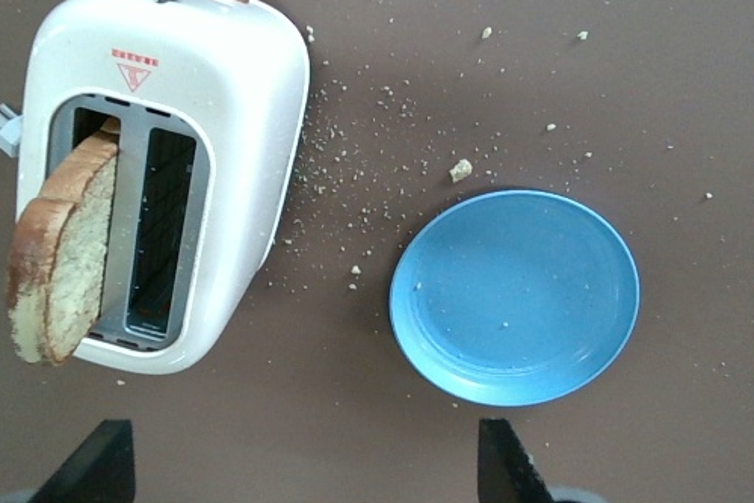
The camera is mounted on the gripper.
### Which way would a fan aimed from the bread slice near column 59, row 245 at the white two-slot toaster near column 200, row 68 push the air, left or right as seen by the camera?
Right

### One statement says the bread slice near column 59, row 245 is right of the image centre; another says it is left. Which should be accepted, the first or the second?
The second

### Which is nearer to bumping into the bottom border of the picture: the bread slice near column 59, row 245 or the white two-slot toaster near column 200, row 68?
The bread slice

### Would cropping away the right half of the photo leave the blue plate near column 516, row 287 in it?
No

